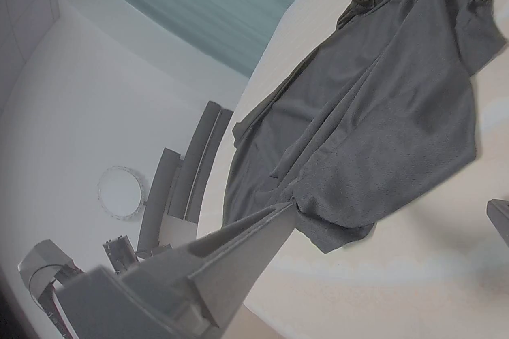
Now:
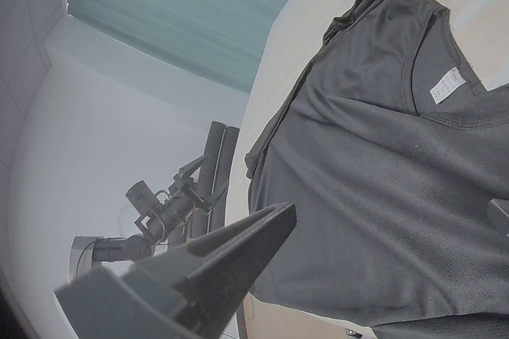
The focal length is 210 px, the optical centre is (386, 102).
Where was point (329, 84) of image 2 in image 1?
[335, 71]
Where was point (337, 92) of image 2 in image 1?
[344, 79]
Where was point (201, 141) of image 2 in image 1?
[195, 119]
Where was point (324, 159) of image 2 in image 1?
[316, 155]
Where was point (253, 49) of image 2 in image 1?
[262, 35]
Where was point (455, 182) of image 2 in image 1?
hidden
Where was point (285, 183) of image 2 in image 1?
[267, 175]
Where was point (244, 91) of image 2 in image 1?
[245, 75]
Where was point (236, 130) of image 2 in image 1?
[231, 112]
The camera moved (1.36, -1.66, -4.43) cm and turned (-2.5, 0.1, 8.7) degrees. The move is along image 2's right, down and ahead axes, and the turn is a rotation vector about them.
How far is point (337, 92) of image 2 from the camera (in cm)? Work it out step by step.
Same point in image 1: (344, 79)
Lens distortion: small
With the camera's turn undone = (344, 79) rotated by (2.5, -0.1, -8.7) degrees = (340, 76)
Disparity in y = 76 − 92 = -16 px
Pixels from centre = 76 − 102 = -26 px
Depth = (focal length × move down − pixels from centre × move ahead) / disparity = (210 × (-1.66) − (-26) × (-4.43)) / (-16) = (-348.6 − 115.18) / (-16) = -463.78 / (-16) = 29.0 cm
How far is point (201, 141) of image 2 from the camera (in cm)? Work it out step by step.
Same point in image 1: (195, 119)
Lens distortion: too large to triangulate
Estimated depth ≈ 179.6 cm
